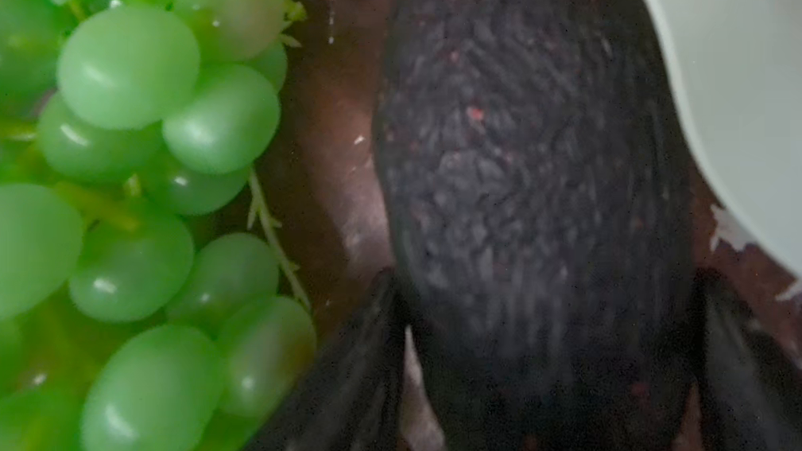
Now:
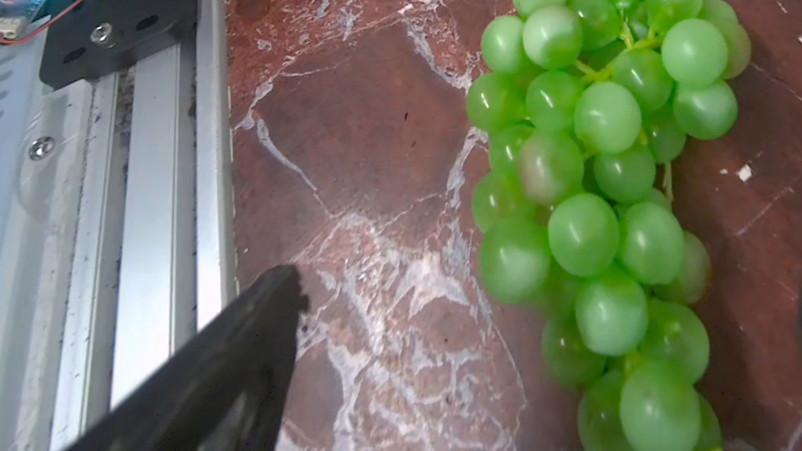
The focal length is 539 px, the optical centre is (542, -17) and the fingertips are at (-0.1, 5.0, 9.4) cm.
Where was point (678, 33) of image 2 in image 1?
[74, 52]
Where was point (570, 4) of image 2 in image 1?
out of view
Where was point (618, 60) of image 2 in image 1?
[49, 111]
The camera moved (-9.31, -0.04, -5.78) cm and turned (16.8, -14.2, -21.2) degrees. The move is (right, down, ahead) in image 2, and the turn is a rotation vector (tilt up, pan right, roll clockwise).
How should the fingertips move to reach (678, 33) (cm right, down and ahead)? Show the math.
Match in image 1: (74, 52)
Lens distortion: small
Corrected for the turn = (74, 52) rotated by (-16.8, 14.2, 21.2) degrees = (237, 59)
Disparity in x = 237 − 678 = -441 px
Pixels from centre = 237 − 542 = -305 px
Depth = (focal length × move right − pixels from centre × move ahead) ÷ disparity = (539 × (-9.31) − (-305) × (-5.78)) ÷ (-441) = (-5018.09 − 1762.9) ÷ (-441) = -6780.99 ÷ (-441) = 15.4 cm
Right of the camera = (x − centre x) × depth ÷ focal length = (678 − 542) × 15.4 ÷ 539 = 3.9 cm
Down from the camera = (y − centre y) × depth ÷ focal length = (33 − (-17)) × 15.4 ÷ 539 = 1.4 cm
Offset = (right, down, depth) − fingertips = (3.9, 1.4, 15.4) − (-0.1, 5.0, 9.4) = (4.0, -3.6, 6.0) cm
Between the fingers? no
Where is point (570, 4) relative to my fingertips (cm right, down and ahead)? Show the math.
Match in image 1: out of view, so can't triangulate
Estimated depth ≈ 17.8 cm
Right of the camera = (x − centre x) × depth ÷ focal length = (570 − 542) × 17.8 ÷ 539 = 0.9 cm
Down from the camera = (y − centre y) × depth ÷ focal length = (4 − (-17)) × 17.8 ÷ 539 = 0.7 cm
Offset = (right, down, depth) − fingertips = (0.9, 0.7, 17.8) − (-0.1, 5.0, 9.4) = (1.0, -4.3, 8.4) cm
Between the fingers? no
